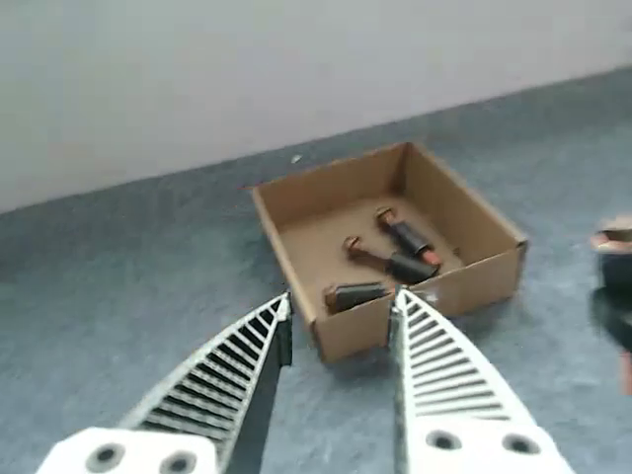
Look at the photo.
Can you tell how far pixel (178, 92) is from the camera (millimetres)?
Roughly 442 mm from the viewpoint.
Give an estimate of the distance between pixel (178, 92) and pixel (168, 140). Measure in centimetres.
Close to 5.6 cm.
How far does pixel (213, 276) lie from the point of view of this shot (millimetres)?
That's 376 mm.
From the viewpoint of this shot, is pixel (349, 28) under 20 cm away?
nope
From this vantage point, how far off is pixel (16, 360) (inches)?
13.5 in or so.
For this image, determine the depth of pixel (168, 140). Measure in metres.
Around 0.474 m.
